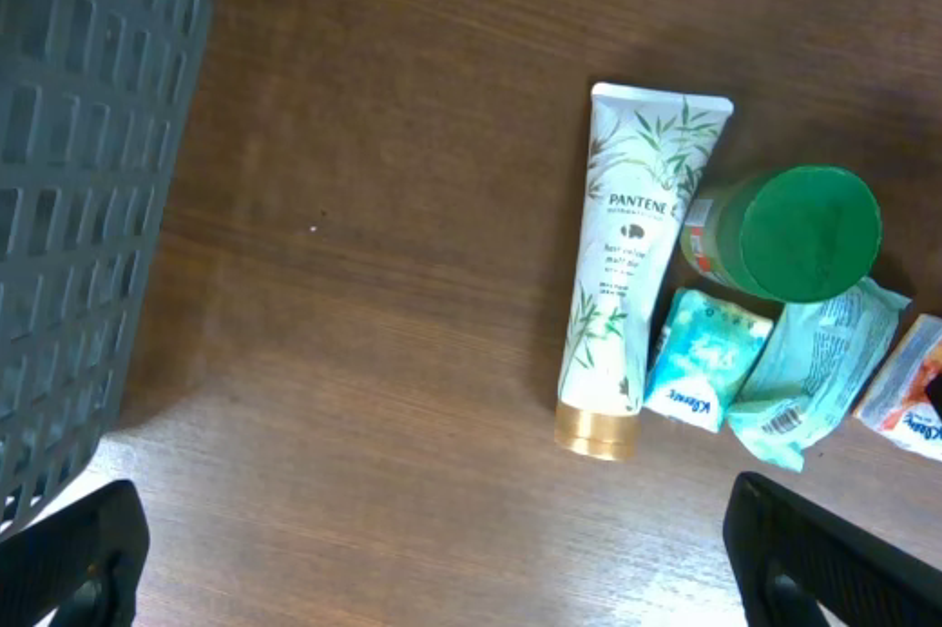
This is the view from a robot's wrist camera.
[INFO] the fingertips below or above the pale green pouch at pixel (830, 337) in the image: Below.
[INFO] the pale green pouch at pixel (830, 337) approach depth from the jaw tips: 22 centimetres.
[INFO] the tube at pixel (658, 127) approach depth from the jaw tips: 27 centimetres.
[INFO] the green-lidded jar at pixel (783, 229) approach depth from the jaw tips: 19 centimetres.
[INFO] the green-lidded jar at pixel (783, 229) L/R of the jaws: Right.
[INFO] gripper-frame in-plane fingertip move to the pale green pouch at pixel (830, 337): 22 centimetres to the right and 9 centimetres down.
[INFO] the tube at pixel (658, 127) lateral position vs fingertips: 12 centimetres to the right.
